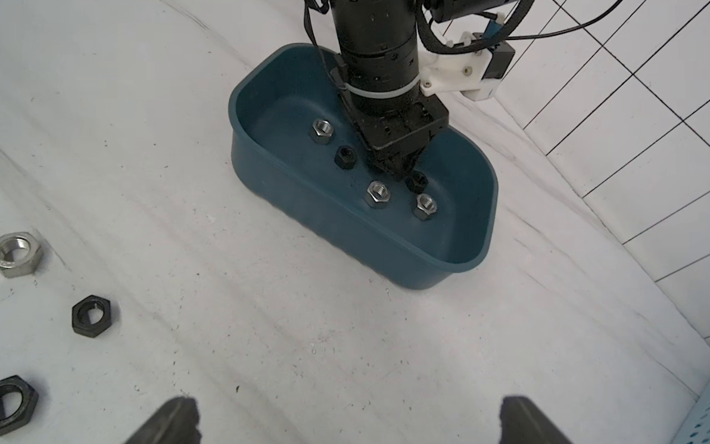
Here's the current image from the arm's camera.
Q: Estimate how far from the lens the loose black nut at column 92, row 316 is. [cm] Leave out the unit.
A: 26
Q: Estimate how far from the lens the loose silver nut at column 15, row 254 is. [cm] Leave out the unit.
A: 26
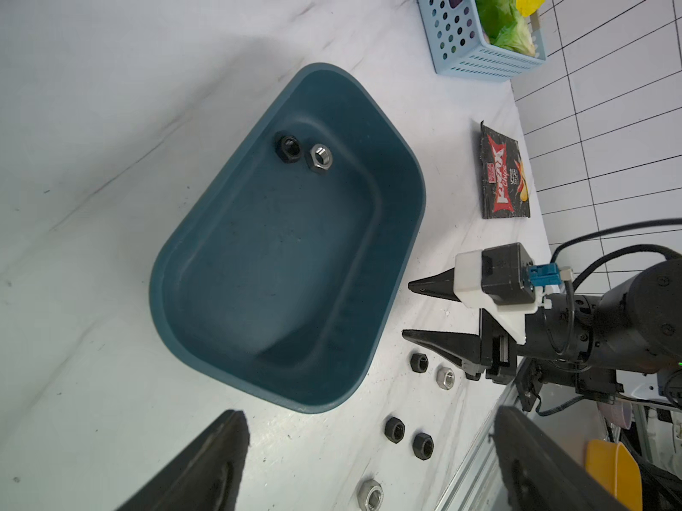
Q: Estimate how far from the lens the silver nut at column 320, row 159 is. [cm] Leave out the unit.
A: 30
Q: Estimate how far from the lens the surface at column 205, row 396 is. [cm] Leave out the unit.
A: 22
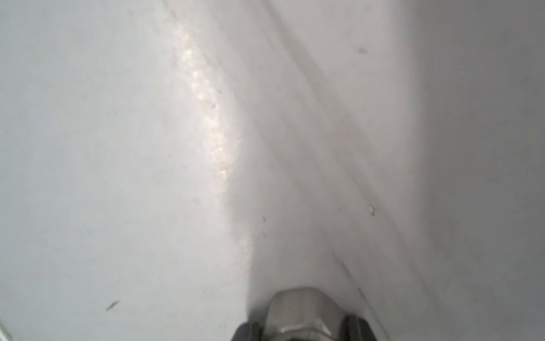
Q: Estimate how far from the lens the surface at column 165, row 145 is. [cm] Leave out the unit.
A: 8
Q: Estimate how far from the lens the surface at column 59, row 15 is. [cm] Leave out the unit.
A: 7
